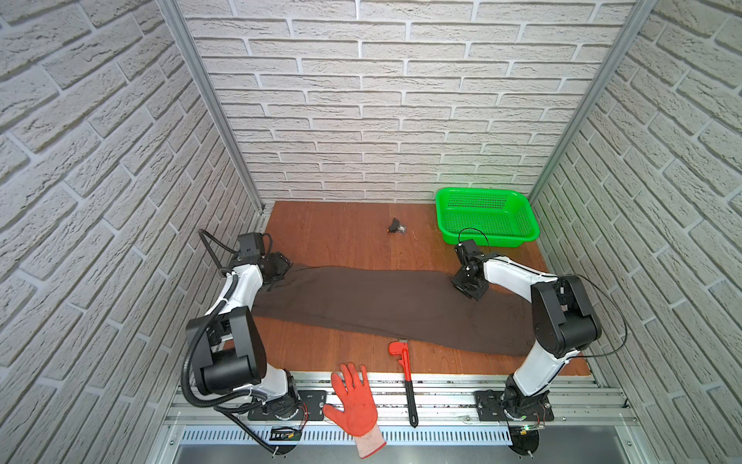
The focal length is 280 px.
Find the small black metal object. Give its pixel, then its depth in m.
(395, 226), 1.155 m
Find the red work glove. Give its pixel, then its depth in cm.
(359, 418), 72.6 cm
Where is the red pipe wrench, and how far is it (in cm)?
(399, 348), 84.2 cm
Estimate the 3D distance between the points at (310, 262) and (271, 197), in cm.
39.5
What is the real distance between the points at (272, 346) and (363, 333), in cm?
27.9
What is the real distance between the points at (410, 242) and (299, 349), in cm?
55.7
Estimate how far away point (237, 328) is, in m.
0.448
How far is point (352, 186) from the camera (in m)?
1.202
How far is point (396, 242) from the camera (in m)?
1.123
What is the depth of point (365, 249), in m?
1.099
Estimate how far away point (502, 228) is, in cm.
117.8
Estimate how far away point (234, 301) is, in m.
0.494
